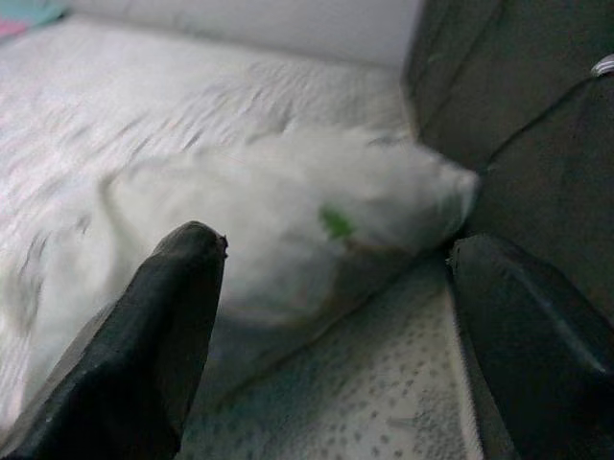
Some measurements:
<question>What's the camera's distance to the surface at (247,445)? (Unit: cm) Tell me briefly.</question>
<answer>In this image, the depth of the surface at (247,445) is roughly 38.1 cm.</answer>
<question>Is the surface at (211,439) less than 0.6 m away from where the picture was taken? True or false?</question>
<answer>true</answer>
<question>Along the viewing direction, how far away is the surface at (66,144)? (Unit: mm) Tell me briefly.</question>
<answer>The range from the camera to the surface at (66,144) is 766 mm.</answer>
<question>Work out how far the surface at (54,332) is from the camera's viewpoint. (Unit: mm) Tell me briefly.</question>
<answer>The surface at (54,332) has a depth from the camera of 263 mm.</answer>
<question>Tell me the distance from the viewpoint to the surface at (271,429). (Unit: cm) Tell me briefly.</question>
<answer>The distance from the camera to the surface at (271,429) is 39.4 cm.</answer>
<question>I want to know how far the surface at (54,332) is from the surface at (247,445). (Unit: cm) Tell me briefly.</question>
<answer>Straight-line distance, the surface at (54,332) to the surface at (247,445): 21.6 cm.</answer>
